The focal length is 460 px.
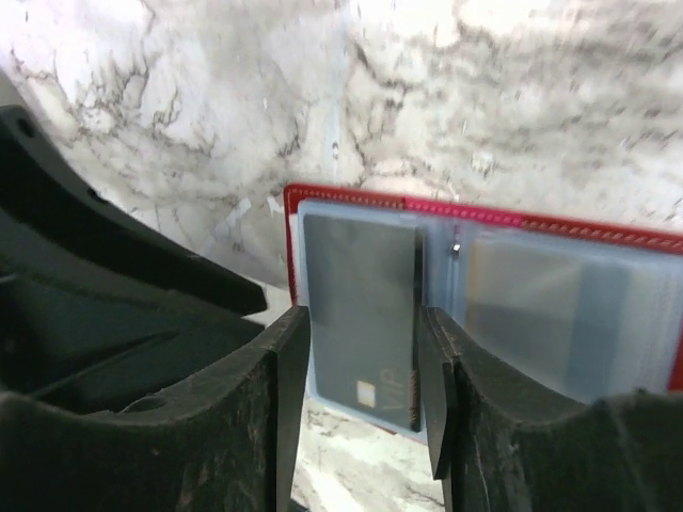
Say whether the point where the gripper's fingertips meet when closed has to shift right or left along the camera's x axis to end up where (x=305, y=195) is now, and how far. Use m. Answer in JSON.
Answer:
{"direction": "left", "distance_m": 0.023}

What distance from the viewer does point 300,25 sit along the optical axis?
0.177 m

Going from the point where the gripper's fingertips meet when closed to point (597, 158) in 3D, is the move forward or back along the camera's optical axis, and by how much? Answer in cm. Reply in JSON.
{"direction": "back", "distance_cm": 2.2}

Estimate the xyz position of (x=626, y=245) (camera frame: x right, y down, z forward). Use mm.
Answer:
(83, -3, 127)

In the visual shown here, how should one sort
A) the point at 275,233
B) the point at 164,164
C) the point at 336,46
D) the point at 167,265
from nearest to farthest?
the point at 336,46
the point at 167,265
the point at 275,233
the point at 164,164

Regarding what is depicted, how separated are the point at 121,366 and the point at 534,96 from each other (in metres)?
0.162

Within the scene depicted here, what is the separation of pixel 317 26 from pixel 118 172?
0.169m

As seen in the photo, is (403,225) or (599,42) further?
(403,225)

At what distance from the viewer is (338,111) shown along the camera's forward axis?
0.582 ft

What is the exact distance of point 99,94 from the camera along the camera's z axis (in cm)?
27.4

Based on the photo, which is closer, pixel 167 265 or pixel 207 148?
pixel 167 265

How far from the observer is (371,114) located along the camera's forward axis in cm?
16.9

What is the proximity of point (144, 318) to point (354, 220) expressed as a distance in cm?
7.9

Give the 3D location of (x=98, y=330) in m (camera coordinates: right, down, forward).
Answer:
(-0.079, 0.024, 0.159)

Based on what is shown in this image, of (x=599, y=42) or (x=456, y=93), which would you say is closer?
(x=599, y=42)

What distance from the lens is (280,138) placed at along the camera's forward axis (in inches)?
7.85

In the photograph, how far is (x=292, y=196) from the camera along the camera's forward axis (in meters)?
0.204

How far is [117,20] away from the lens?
245mm

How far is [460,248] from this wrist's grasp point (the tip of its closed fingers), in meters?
0.040

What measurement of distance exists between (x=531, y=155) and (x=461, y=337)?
0.065 m

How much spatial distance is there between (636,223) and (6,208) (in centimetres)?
21.2

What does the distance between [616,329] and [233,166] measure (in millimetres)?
173

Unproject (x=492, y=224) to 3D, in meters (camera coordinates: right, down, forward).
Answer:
(0.050, -0.010, 0.150)

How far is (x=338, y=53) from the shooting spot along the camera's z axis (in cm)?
17.0

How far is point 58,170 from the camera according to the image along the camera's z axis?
0.599 ft

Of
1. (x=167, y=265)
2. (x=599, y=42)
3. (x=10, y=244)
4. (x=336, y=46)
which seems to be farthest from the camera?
(x=167, y=265)

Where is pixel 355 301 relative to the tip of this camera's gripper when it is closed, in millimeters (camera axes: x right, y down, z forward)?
(-2, -1, 34)
